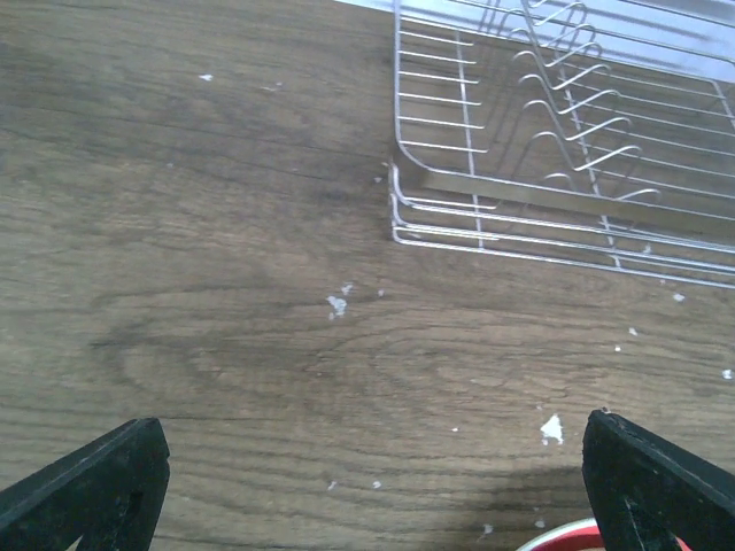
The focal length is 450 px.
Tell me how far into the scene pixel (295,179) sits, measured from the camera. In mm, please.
around 358 mm
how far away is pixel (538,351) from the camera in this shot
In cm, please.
around 31.9 cm
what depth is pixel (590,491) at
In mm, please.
around 92 mm
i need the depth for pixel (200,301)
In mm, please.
around 293 mm
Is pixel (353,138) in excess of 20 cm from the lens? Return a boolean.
true
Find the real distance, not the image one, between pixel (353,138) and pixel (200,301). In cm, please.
around 19.4 cm
